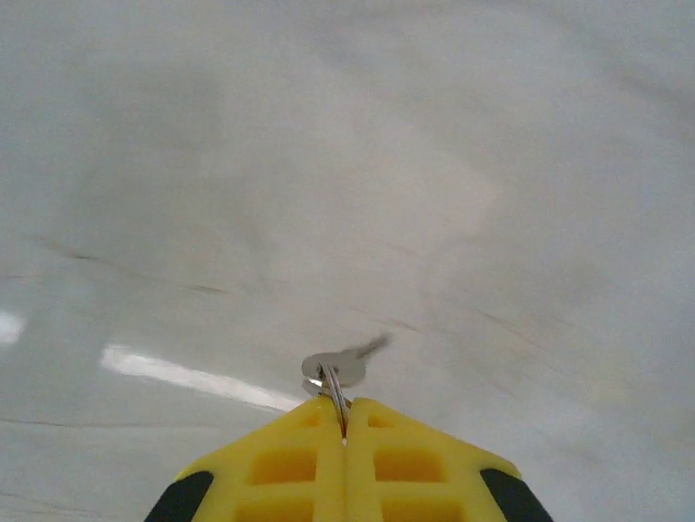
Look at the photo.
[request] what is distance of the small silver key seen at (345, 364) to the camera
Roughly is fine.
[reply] It's 158 mm away.
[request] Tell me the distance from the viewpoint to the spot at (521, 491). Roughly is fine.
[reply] Roughly 58 mm from the viewpoint.
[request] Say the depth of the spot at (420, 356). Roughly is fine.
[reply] It's 171 mm away.
